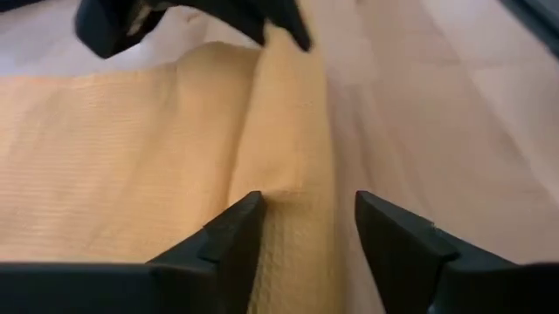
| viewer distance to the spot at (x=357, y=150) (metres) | 0.161 |
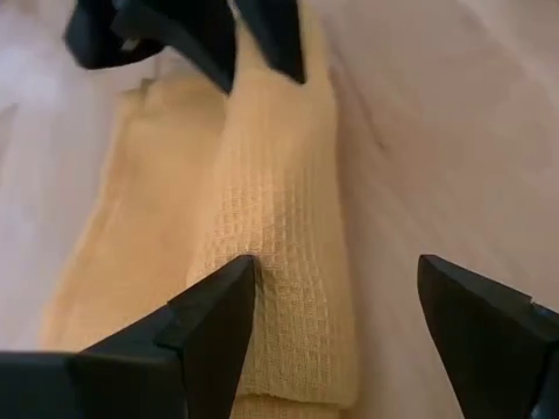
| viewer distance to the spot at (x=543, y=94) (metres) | 0.160 |
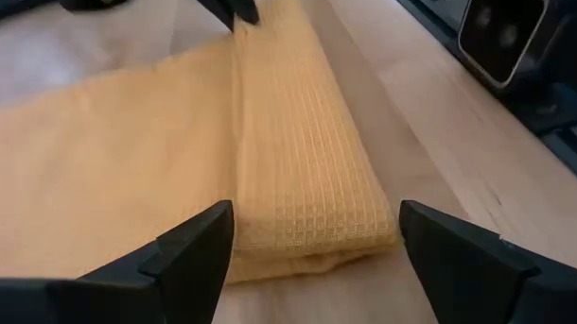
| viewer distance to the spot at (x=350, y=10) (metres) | 0.243 |
